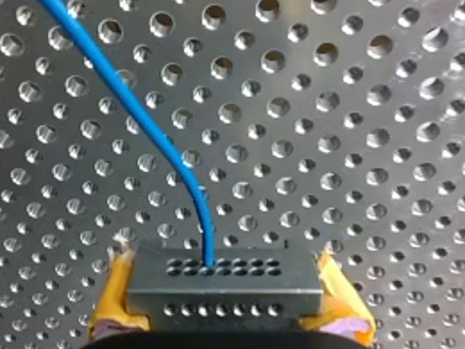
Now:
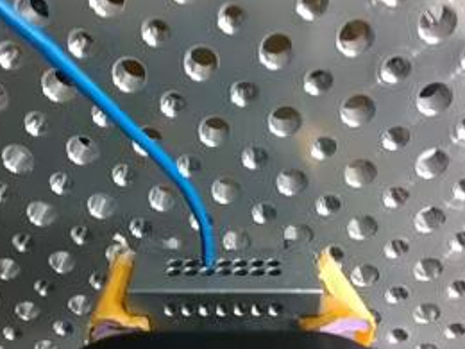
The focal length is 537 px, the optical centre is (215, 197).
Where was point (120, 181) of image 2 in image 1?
[190, 52]
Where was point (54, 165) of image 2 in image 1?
[139, 37]
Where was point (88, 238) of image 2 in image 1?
[159, 104]
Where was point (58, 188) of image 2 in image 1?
[139, 58]
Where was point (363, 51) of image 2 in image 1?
out of view
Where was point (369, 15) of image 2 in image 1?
out of view
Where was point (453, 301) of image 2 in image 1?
[446, 162]
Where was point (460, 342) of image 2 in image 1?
[450, 199]
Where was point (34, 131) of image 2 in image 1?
[126, 7]
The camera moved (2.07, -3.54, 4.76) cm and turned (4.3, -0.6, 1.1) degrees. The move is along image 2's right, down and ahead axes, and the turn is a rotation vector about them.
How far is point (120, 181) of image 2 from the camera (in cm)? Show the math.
Match in image 1: (190, 52)
Lens distortion: small
With the camera's turn undone = (190, 52) rotated by (-4.3, 0.6, -1.1) degrees = (194, 95)
Disparity in y = 95 − 181 = -86 px
Pixels from centre = 95 − 197 = -102 px
Depth = (focal length × move down − pixels from centre × move ahead) ÷ disparity = (537 × (-3.54) − (-102) × 4.76) ÷ (-86) = (-1900.98 − (-485.52)) ÷ (-86) = -1415.46 ÷ (-86) = 16.5 cm
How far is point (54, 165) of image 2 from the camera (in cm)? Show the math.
Match in image 1: (139, 37)
Lens distortion: small
With the camera's turn undone = (139, 37) rotated by (-4.3, 0.6, -1.1) degrees = (144, 82)
Disparity in x = 144 − 54 = 90 px
Pixels from centre = 144 − 215 = -71 px
Depth = (focal length × move right − pixels from centre × move ahead) ÷ disparity = (537 × 2.07 − (-71) × 4.76) ÷ 90 = (1111.59 − (-337.96)) ÷ 90 = 1449.55 ÷ 90 = 16.1 cm
